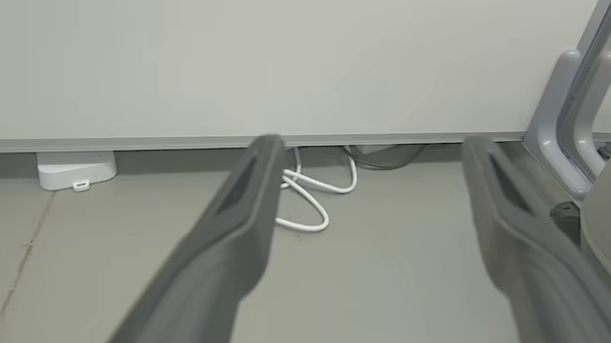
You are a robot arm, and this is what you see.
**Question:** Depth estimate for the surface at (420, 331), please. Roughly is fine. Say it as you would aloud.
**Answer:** Fifty-seven centimetres

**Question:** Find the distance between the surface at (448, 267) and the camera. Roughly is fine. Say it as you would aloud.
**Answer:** Sixty-four centimetres

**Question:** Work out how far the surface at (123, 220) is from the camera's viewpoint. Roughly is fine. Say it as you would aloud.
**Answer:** Sixty-seven centimetres

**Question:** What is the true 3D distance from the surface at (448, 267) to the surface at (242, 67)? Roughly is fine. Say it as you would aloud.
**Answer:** Thirty-eight centimetres

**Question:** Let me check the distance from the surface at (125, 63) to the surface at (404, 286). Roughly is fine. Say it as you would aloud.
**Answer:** Forty-four centimetres

